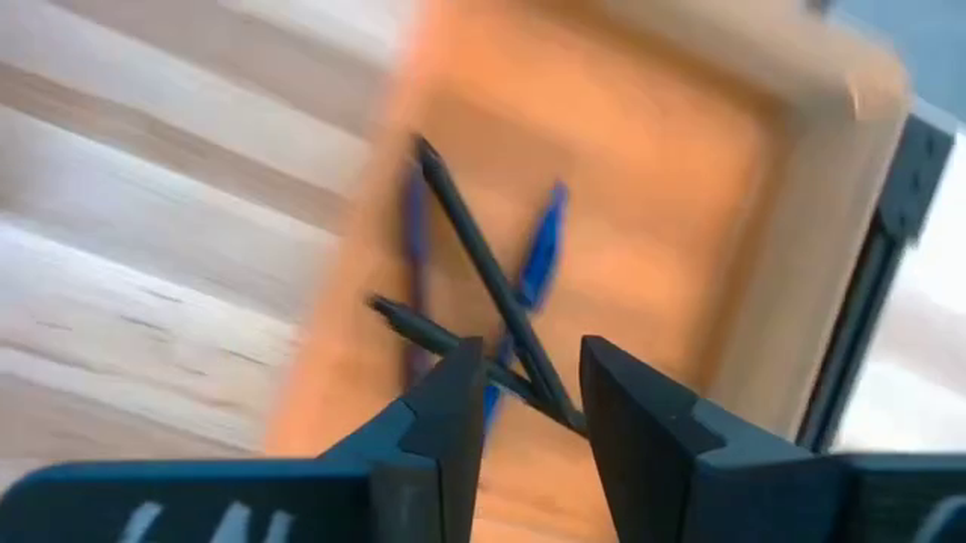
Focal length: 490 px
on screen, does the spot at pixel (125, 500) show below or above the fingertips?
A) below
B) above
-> A
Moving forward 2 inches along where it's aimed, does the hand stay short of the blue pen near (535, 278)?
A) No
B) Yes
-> B
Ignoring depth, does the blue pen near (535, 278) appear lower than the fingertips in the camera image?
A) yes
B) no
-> B
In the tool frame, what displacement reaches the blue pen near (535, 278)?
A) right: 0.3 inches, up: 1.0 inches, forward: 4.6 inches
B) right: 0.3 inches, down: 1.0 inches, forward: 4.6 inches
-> B
